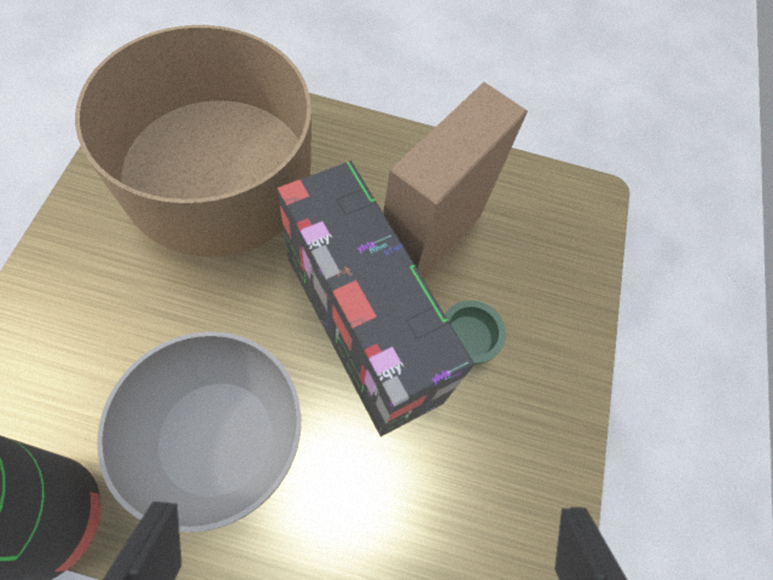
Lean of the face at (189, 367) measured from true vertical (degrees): 31 deg
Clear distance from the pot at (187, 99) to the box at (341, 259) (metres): 0.014 m
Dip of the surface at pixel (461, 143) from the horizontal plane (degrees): 0 deg
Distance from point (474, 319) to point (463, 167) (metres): 0.096 m
